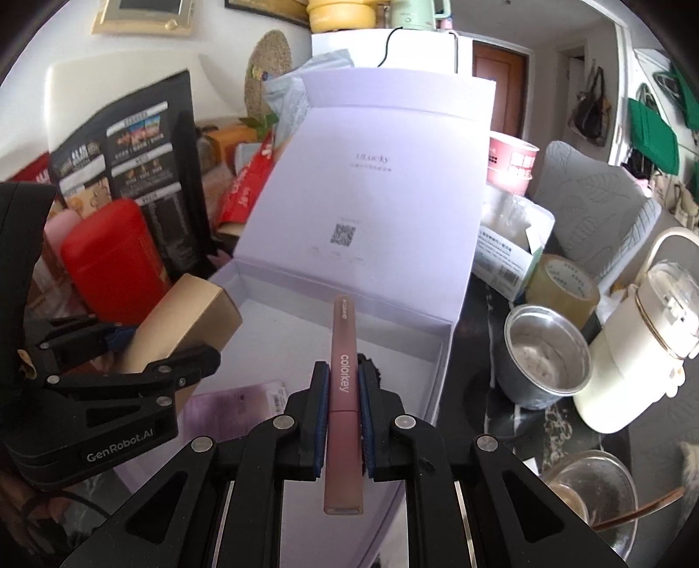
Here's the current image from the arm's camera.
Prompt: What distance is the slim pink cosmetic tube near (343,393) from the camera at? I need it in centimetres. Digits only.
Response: 10.2

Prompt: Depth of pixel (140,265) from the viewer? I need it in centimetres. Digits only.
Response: 19.8

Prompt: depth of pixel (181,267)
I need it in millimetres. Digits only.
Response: 297

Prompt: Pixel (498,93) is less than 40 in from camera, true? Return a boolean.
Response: False

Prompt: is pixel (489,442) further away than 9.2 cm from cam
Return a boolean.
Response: False

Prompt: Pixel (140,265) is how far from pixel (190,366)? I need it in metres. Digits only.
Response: 0.143

